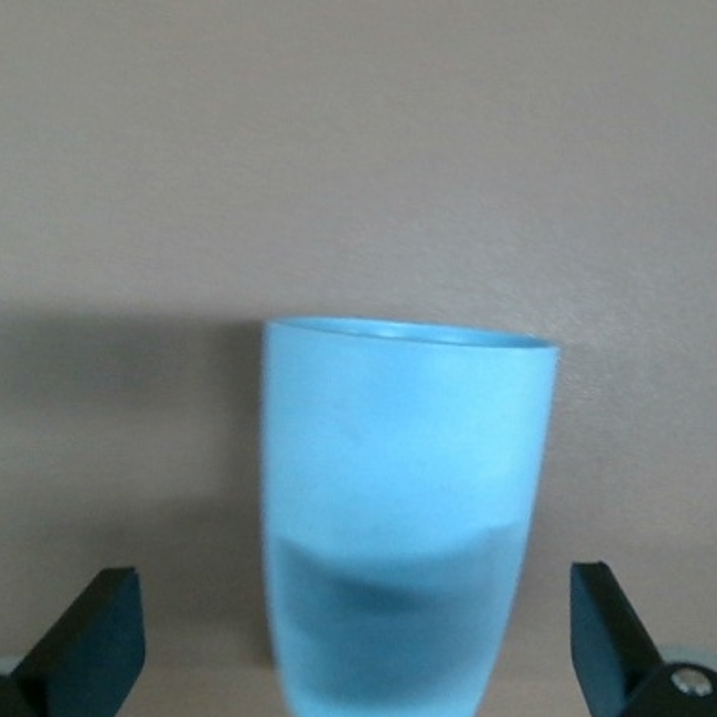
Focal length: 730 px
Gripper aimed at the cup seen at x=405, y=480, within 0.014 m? no
